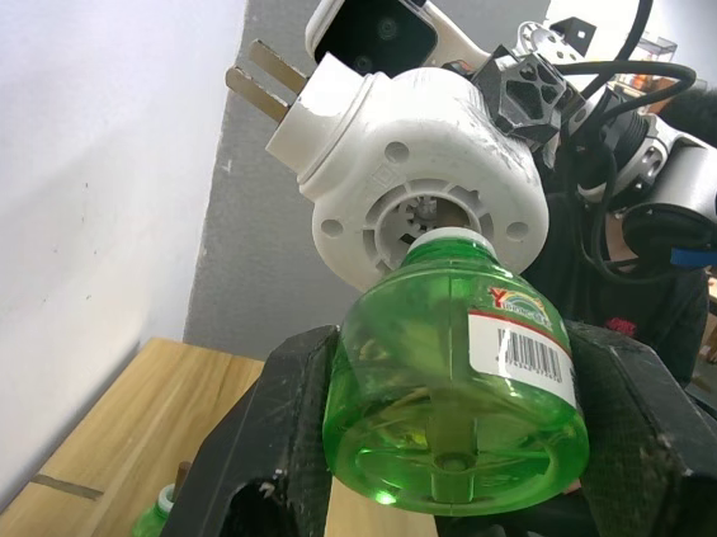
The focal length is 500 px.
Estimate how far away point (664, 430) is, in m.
0.06
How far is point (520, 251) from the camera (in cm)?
13.4
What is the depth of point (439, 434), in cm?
7.0
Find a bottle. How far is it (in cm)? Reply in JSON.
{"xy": [457, 394], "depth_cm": 6.4}
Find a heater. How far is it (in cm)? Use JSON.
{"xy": [420, 178], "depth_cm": 11.9}
